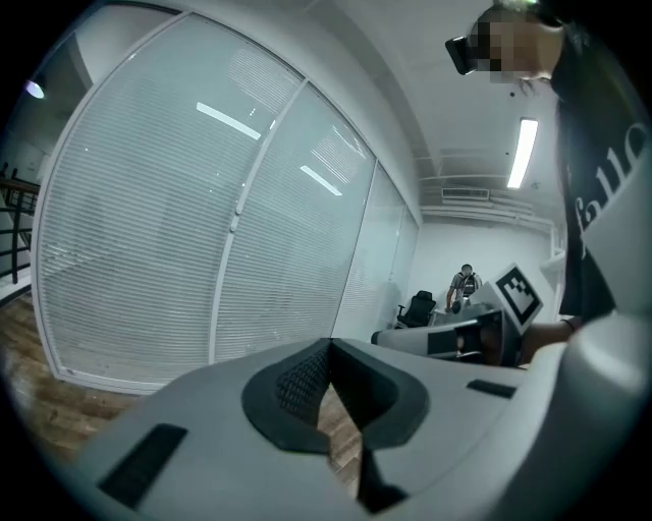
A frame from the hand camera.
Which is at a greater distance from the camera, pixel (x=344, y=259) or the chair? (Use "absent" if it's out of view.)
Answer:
the chair
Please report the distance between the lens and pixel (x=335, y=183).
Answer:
~126 cm
